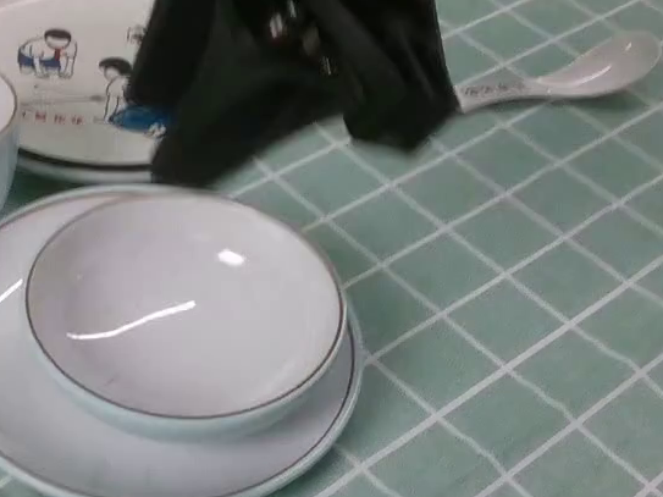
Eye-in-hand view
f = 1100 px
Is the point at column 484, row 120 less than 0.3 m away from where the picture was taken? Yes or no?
No.

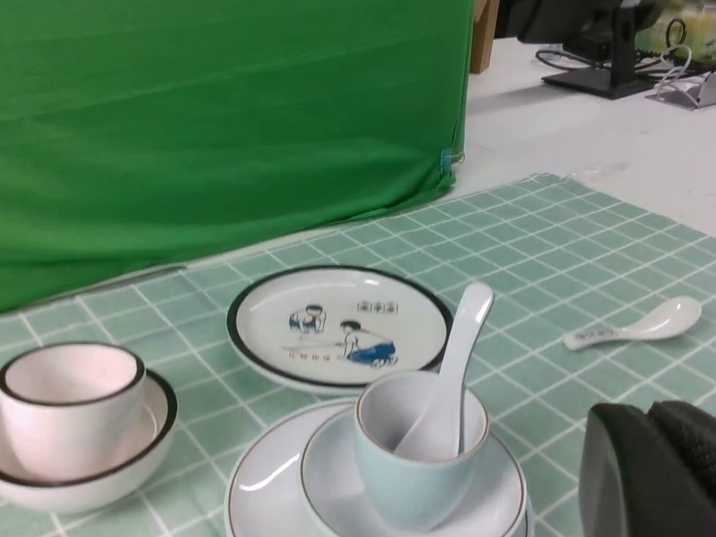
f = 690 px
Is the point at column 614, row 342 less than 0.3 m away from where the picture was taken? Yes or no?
No.

